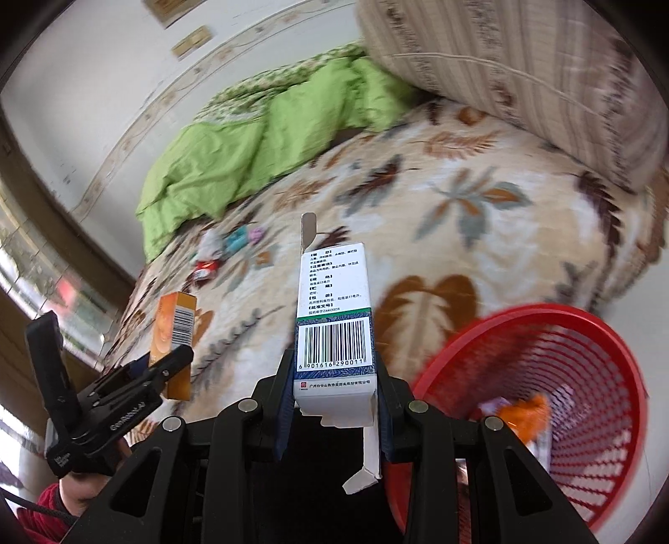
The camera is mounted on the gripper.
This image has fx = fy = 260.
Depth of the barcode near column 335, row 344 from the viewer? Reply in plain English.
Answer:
Close to 0.104m.
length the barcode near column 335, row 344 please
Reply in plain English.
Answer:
0.031m.
